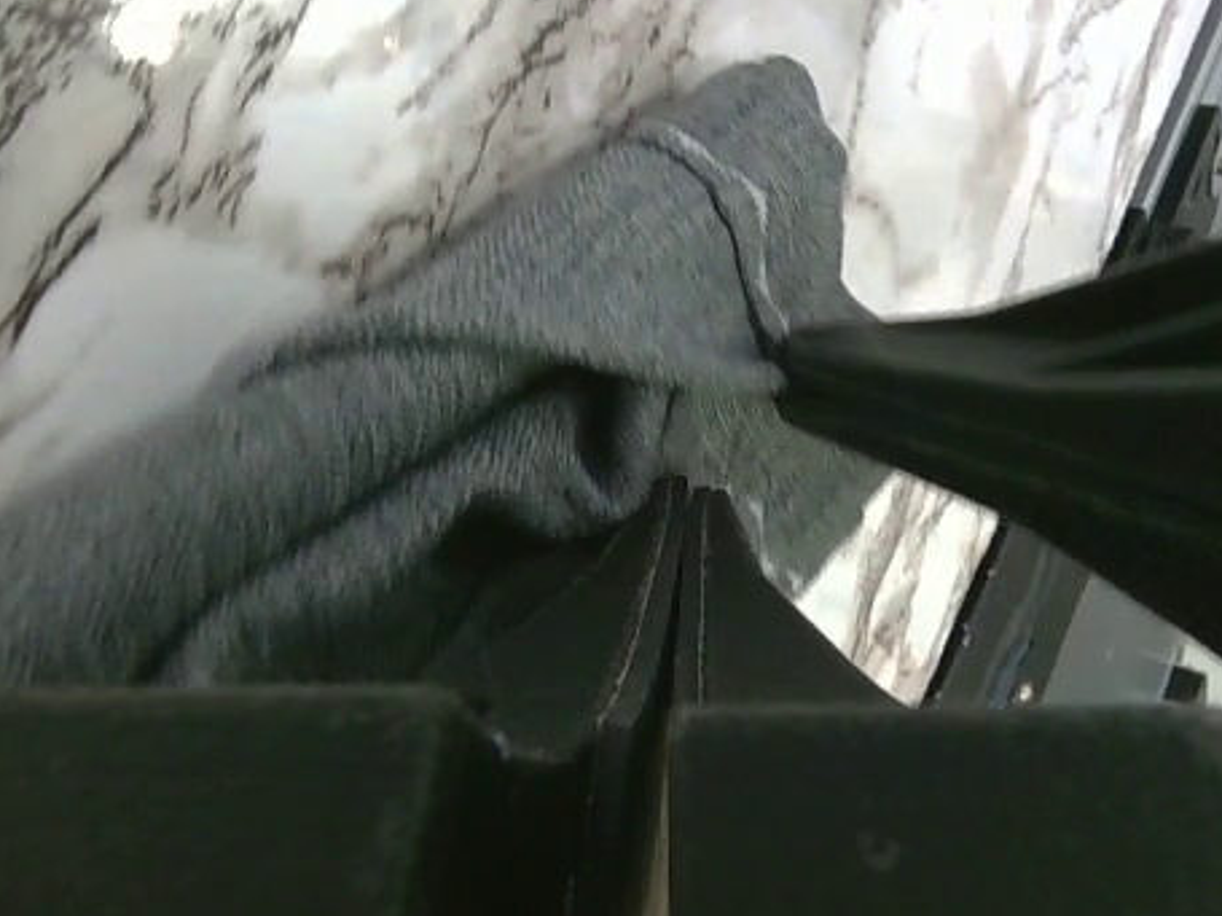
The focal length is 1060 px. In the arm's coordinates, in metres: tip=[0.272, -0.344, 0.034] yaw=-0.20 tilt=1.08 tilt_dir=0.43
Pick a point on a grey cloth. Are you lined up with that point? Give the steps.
Grey cloth: pixel (302, 527)
Spot straight below the gripper: (690, 510)
Gap right in the picture ≈ -0.056 m
Gap up in the picture ≈ 0.018 m
Picture right, in the arm's axes = (cos(yaw), sin(yaw)) = (cos(-0.20), sin(-0.20)) = (0.980, -0.199)
Picture up, in the arm's axes = (-sin(yaw), cos(yaw)) = (0.199, 0.980)
Move = gap right × picture right + gap up × picture up = -0.056 × (0.980, -0.199) + 0.018 × (0.199, 0.980) = (-0.051, 0.029) m
Goal = tip + move = (0.272, -0.344) + (-0.051, 0.029) = (0.221, -0.315) m
Length of the move = √((-0.051)² + 0.029²) = 0.059 m
Lined up (within 0.02 m)? 0.059 ≥ 0.02, so no
